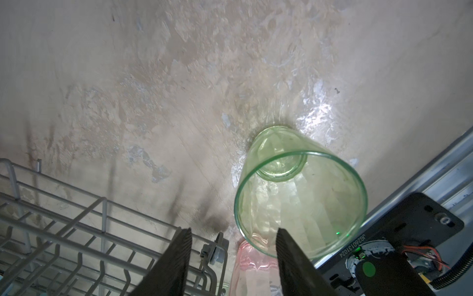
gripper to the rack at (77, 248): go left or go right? Left
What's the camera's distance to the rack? 13.2 centimeters
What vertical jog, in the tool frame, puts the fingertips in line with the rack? Down by 4.0 centimeters
